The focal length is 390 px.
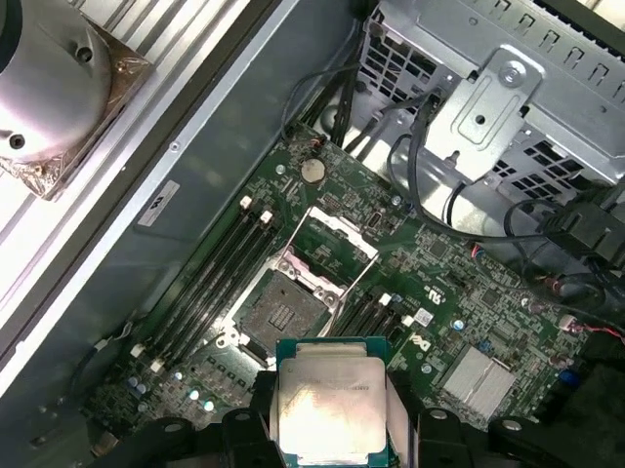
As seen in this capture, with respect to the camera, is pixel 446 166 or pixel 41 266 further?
pixel 41 266

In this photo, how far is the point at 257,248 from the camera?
323 millimetres

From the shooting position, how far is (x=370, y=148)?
34.3cm

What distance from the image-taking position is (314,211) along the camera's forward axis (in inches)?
12.61

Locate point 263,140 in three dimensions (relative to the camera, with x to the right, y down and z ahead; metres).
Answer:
(-0.037, -0.077, 0.306)

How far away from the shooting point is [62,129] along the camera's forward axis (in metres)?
0.33

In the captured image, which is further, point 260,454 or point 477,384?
point 477,384

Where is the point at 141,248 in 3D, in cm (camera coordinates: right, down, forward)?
(-10.2, 0.6, 23.3)

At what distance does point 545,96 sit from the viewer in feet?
0.81

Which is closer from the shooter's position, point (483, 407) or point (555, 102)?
point (555, 102)

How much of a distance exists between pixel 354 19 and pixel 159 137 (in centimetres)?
20.9

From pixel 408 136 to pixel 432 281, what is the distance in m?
0.12

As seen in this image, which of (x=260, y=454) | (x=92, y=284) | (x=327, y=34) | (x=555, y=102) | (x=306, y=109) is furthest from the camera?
(x=306, y=109)

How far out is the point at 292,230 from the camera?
0.33m

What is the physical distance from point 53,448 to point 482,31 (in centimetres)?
38.2

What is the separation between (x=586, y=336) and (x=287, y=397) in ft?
0.94

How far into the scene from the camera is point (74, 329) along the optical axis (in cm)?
22.6

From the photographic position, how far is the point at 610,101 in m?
0.24

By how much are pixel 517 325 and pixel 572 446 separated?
0.24m

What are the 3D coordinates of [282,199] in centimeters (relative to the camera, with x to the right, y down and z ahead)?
(-2.3, -3.3, 32.7)

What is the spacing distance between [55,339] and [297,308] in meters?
0.17

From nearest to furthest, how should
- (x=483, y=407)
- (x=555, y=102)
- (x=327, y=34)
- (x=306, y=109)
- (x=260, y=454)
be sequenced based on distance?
(x=260, y=454) → (x=555, y=102) → (x=327, y=34) → (x=483, y=407) → (x=306, y=109)

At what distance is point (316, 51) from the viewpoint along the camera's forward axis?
282 millimetres
